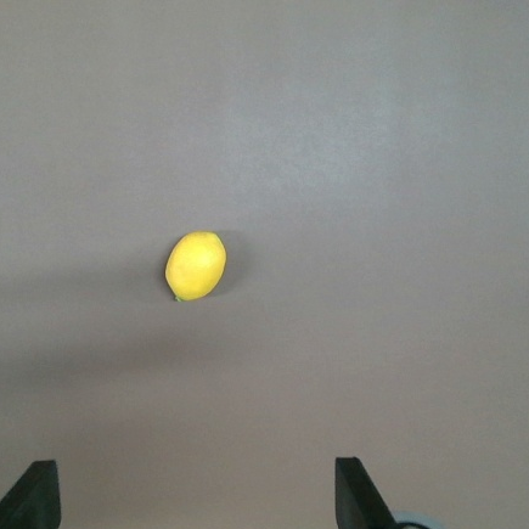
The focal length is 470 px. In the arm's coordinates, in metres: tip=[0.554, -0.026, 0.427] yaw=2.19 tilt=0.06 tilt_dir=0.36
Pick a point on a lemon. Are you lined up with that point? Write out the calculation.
Lemon: pixel (197, 258)
Where the gripper would land: (222, 281)
Error right in the picture: about -0.026 m
Error up in the picture: about 0.034 m
Picture right, in the arm's axes = (cos(yaw), sin(yaw)) = (cos(2.19), sin(2.19)) = (-0.580, 0.814)
Picture up, in the arm's axes = (-sin(yaw), cos(yaw)) = (-0.814, -0.580)
Move = error right * picture right + error up * picture up = -0.026 * (-0.580, 0.814) + 0.034 * (-0.814, -0.580) = (-0.013, -0.041) m
New position = tip + move = (0.554, -0.026) + (-0.013, -0.041) = (0.541, -0.067) m
Length of the move = sqrt((-0.013)^2 + (-0.041)^2) = 0.043 m
Lined up (within 0.02 m)? 0.043 >= 0.02, so no
